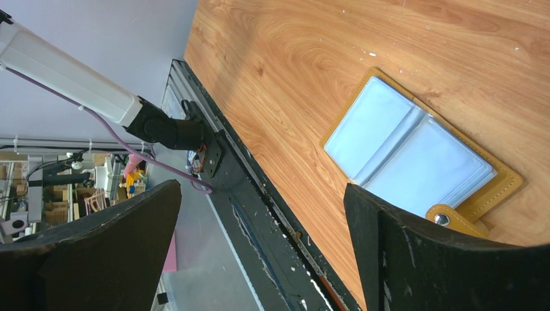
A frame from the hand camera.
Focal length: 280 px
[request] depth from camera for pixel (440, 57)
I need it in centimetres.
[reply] 23.0 cm
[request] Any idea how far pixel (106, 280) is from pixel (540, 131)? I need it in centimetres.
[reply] 25.2 cm
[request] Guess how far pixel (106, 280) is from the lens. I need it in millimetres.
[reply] 83 mm
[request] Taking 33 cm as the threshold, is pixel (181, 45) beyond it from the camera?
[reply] yes
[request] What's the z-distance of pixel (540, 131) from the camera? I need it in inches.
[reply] 7.1 in
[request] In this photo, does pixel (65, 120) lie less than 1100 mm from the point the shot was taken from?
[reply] yes
